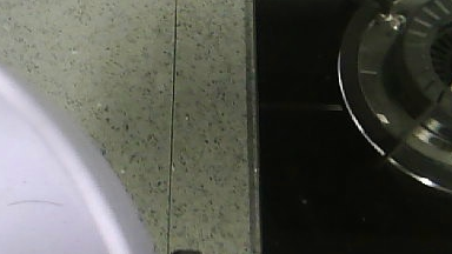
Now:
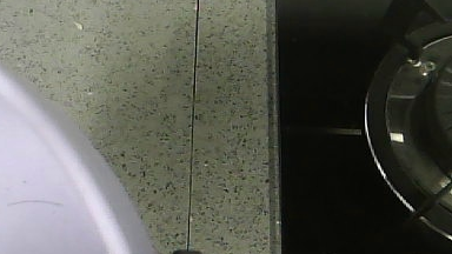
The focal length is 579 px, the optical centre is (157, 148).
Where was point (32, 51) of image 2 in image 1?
[17, 13]
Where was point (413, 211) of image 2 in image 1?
[384, 154]
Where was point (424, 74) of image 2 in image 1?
[394, 28]
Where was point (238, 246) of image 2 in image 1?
[217, 191]
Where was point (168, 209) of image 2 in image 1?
[151, 159]
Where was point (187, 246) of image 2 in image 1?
[169, 192]
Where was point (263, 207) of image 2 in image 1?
[241, 155]
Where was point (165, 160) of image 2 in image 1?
[147, 114]
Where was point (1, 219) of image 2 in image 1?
moved
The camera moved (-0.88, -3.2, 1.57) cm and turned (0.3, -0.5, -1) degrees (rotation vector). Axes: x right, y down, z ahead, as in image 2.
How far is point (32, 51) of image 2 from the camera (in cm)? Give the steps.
Same point in image 1: (17, 13)
Lens distortion: small
Corrected for the turn = (17, 13) rotated by (-0.3, 0.5, 1) degrees = (25, 14)
Disparity in y = 14 - 51 = -37 px
Pixels from centre = 14 - 148 = -134 px
Depth = (focal length × move down - pixels from centre × move ahead) / disparity = (579 × (-3.2) - (-134) × 1.57) / (-37) = (-1852.8 - (-210.38)) / (-37) = -1642.42 / (-37) = 44.4 cm
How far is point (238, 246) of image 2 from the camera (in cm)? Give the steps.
Same point in image 1: (217, 191)
Lens distortion: small
Corrected for the turn = (217, 191) rotated by (-0.3, 0.5, 1) degrees = (221, 195)
Disparity in y = 195 - 246 = -51 px
Pixels from centre = 195 - 148 = 47 px
Depth = (focal length × move down - pixels from centre × move ahead) / disparity = (579 × (-3.2) - 47 × 1.57) / (-51) = (-1852.8 - 73.79) / (-51) = -1926.59 / (-51) = 37.8 cm
